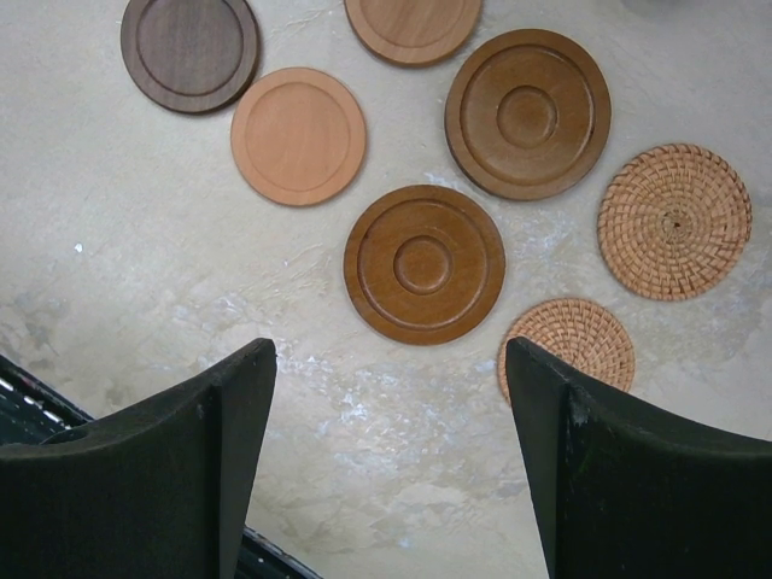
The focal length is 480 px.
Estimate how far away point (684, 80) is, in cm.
31.9
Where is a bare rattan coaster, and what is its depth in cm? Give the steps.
Pixel: (673, 220)
Endpoints: (617, 278), (729, 167)
Apparent span = sqrt((729 - 617)^2 + (278 - 167)^2) = 158 px
True span ≈ 10.8 cm
Distance = focal length * true span / apparent span = 480 * 10.8 / 158 = 32.8 cm
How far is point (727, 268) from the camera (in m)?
0.330
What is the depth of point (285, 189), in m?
0.317
